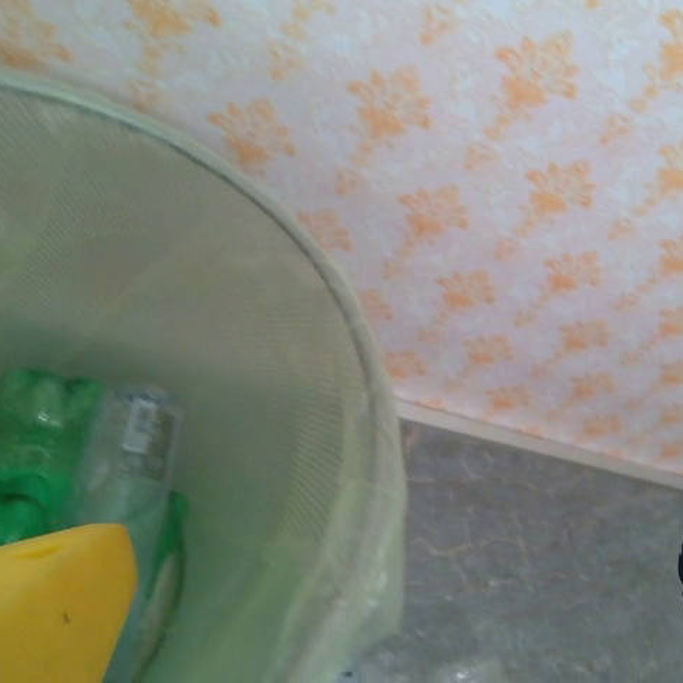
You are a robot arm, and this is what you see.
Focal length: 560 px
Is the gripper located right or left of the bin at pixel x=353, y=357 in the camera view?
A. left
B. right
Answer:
B. right
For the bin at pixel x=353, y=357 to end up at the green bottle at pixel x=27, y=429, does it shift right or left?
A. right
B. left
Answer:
B. left
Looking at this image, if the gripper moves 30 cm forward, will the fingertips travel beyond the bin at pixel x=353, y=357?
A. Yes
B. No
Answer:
A. Yes
